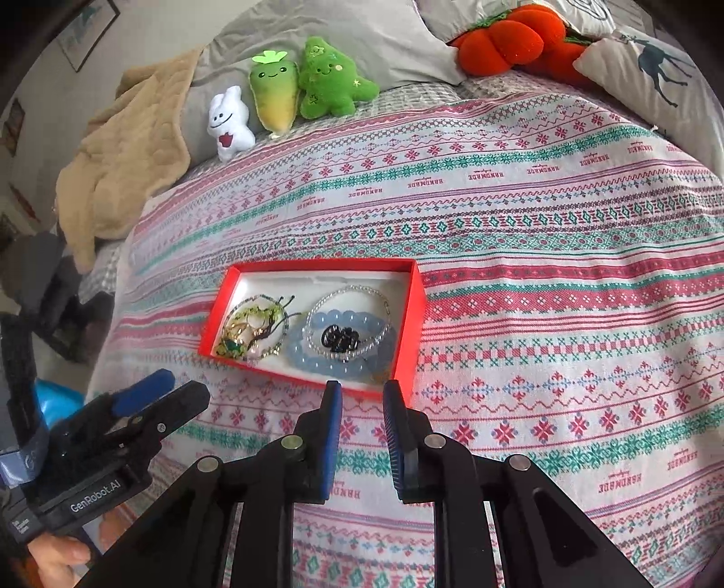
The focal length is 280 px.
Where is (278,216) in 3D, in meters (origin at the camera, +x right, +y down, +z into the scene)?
(-0.114, -0.136, 0.348)

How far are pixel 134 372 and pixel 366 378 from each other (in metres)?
0.353

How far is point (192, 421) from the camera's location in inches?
9.77

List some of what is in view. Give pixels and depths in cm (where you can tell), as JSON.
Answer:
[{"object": "patterned bedspread", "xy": [566, 253], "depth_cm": 20.0}, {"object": "blue bead bracelet", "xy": [317, 358]}, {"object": "clear bead strand", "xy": [335, 296]}]

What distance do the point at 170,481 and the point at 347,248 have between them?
32.8 cm

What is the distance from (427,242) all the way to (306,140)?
0.943 ft

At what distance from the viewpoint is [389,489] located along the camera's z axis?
0.553 ft

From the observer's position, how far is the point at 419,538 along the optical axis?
5.65 inches

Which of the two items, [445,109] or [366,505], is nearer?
[366,505]

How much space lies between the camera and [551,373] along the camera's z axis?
0.163 meters

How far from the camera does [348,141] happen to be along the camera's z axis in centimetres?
34.0

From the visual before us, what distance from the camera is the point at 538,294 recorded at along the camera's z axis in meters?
0.193

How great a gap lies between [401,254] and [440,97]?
446 mm

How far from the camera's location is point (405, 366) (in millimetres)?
176

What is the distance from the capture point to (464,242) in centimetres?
23.8

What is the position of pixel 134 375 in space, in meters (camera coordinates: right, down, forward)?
(-0.326, 0.082, 0.292)

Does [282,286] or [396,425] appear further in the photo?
[282,286]

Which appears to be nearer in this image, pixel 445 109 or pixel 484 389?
pixel 484 389
